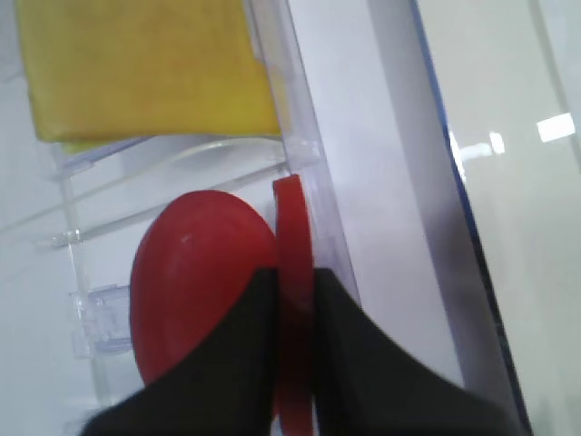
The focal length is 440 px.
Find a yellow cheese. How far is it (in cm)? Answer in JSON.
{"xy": [137, 64], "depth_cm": 15.2}
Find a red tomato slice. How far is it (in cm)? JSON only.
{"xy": [292, 219], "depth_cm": 10.8}
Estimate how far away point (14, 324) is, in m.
0.315
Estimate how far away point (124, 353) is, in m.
0.255
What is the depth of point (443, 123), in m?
0.161
